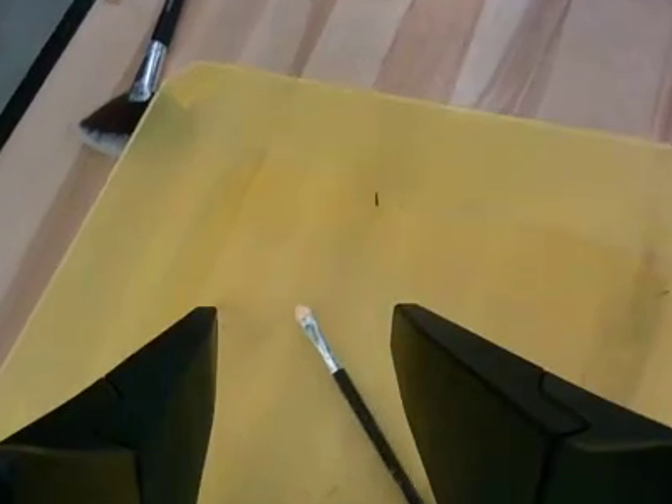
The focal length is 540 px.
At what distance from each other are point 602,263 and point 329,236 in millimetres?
121

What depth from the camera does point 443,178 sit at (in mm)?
256

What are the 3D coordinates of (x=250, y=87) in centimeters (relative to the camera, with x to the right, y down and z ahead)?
(-4.0, -7.6, 24.9)

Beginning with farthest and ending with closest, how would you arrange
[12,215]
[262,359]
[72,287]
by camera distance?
[12,215] > [262,359] > [72,287]

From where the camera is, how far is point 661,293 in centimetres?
24.3

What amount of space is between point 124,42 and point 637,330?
0.34 meters

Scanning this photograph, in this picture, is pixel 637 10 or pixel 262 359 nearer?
pixel 262 359

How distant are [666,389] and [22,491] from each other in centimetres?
24.8

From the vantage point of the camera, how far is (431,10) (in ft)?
1.06

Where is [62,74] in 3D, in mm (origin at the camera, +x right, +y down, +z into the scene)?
(-192, -125, 359)

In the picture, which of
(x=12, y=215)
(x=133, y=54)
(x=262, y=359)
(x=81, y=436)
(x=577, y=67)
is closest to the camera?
(x=81, y=436)

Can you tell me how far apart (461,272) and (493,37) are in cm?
13.8

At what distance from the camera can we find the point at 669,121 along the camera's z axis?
0.27m

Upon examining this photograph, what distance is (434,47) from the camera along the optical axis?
12.29 inches

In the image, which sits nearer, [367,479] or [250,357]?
[367,479]

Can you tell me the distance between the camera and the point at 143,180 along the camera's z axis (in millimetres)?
254

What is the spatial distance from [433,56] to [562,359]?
0.570 feet

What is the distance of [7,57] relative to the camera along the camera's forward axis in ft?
5.45

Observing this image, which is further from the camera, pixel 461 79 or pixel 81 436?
pixel 461 79

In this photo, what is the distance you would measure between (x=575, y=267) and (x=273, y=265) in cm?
13.7

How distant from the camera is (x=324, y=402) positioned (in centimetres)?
24.7

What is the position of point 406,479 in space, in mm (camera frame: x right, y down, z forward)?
(28, 93, 229)

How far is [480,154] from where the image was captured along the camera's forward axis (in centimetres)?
23.5
